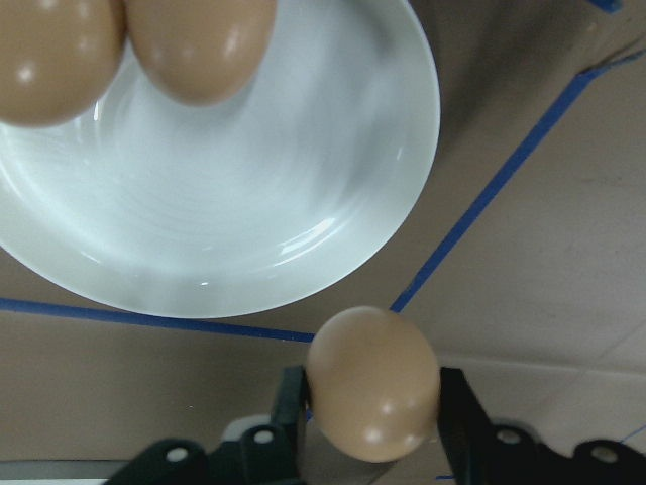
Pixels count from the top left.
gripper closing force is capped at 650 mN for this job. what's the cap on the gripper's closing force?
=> 650 mN
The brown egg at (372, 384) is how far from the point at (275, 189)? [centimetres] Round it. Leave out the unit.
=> 12
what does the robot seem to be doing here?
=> moving eggs to or from a plate
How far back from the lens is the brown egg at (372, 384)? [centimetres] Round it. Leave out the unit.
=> 13
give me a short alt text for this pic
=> a black gripper holds a brown egg beside a white plate with two more on it.
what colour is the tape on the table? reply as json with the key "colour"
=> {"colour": "blue"}
